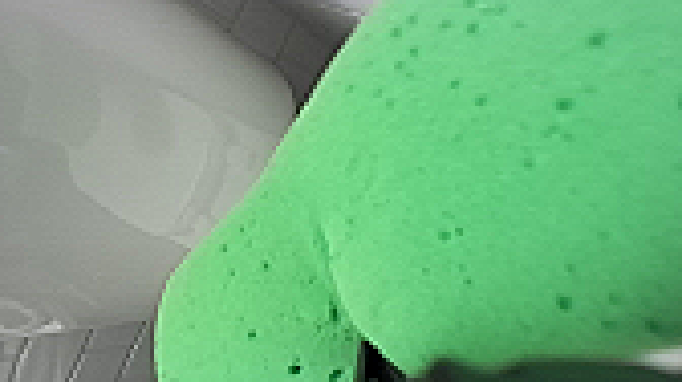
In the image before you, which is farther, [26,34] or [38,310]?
[38,310]

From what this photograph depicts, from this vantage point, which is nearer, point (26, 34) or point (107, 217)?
point (26, 34)

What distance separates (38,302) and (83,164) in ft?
0.47

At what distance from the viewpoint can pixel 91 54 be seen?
26.1 cm

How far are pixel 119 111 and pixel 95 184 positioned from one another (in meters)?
0.06

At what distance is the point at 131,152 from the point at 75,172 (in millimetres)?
44

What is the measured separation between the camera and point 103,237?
0.32 meters

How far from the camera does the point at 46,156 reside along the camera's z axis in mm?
263

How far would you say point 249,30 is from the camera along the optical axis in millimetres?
515

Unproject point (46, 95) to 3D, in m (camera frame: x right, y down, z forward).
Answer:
(-0.204, -0.071, 0.252)

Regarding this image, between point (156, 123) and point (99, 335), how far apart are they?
0.46 meters

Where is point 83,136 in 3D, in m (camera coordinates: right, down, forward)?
(-0.193, -0.045, 0.274)

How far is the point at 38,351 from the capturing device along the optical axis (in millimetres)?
538

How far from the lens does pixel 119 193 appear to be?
309 mm

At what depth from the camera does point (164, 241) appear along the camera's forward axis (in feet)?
1.16

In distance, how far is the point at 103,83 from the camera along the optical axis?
27.1 cm

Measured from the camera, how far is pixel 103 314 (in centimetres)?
36.9

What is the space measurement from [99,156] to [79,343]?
452mm

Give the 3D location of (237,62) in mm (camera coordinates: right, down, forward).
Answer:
(-96, -135, 363)

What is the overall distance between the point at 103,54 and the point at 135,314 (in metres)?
0.28
